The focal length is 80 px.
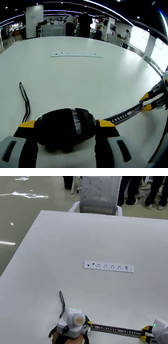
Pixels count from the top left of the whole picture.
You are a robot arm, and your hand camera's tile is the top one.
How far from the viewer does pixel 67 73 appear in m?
0.255

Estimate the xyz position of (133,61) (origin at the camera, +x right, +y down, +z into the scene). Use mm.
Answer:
(536, -237, 664)

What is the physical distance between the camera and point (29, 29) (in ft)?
9.794

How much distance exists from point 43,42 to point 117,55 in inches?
25.43

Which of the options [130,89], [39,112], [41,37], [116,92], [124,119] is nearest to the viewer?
[39,112]

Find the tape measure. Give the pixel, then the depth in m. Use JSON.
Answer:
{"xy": [62, 131], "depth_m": 0.069}

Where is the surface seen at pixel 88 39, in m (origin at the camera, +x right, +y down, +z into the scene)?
(0.077, -0.546, 0.834)

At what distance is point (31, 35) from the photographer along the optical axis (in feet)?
10.786

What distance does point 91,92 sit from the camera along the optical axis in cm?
21.7

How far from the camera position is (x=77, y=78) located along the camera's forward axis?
247 mm

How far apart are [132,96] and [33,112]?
1.068ft

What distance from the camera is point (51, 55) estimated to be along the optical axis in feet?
1.107

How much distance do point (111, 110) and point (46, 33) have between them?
1747 mm

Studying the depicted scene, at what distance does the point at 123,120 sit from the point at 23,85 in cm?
30.7

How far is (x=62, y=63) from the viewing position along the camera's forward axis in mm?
299

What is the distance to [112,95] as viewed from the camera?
0.758 feet

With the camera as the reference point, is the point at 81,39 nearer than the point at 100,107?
No

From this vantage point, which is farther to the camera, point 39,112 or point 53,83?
point 53,83
